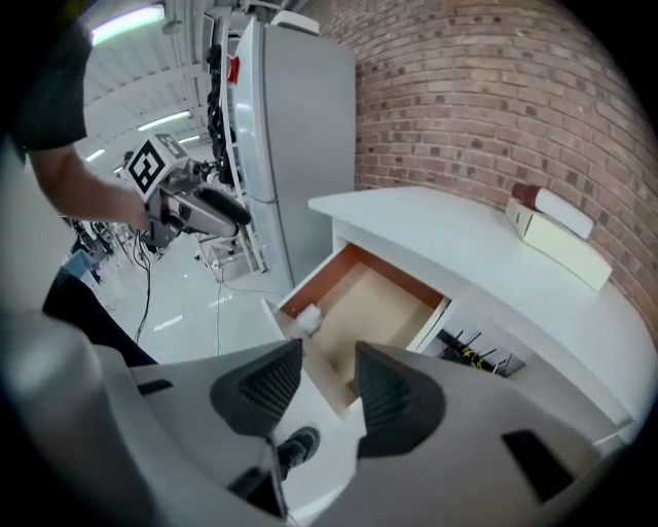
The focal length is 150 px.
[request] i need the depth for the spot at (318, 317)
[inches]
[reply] around 17 inches
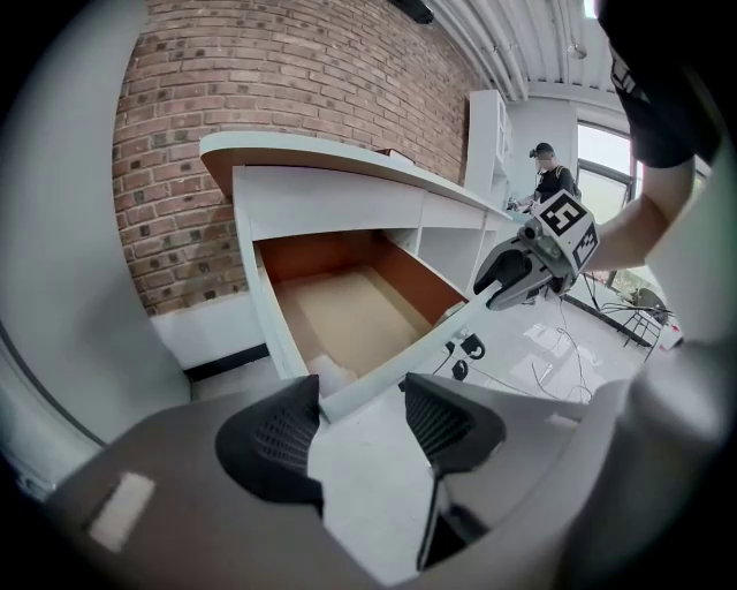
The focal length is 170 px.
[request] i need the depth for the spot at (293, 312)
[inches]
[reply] around 12 inches
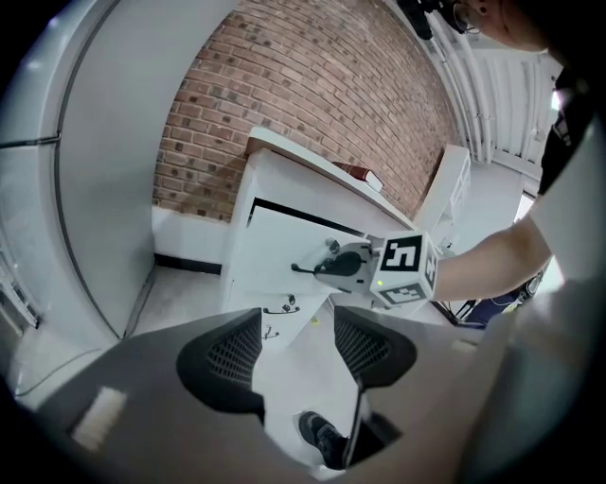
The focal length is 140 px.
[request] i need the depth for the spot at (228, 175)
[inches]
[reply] around 25 inches
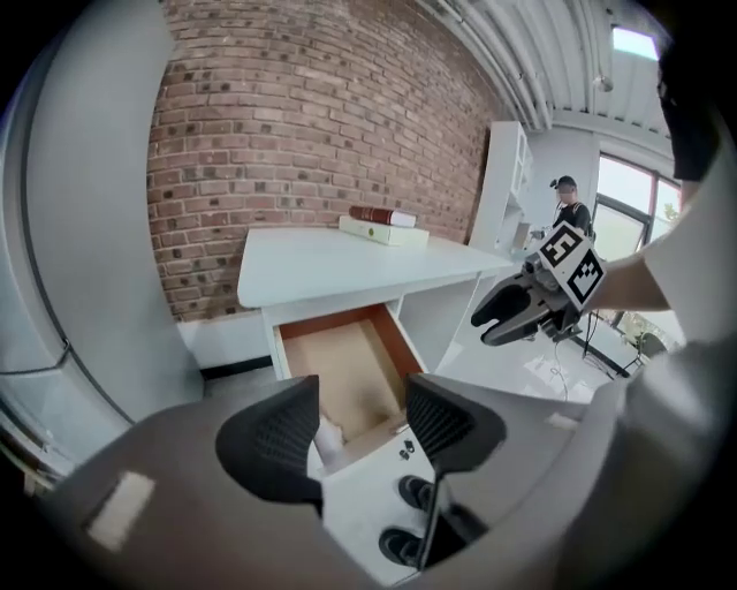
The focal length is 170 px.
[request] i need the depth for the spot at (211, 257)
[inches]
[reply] around 22 inches
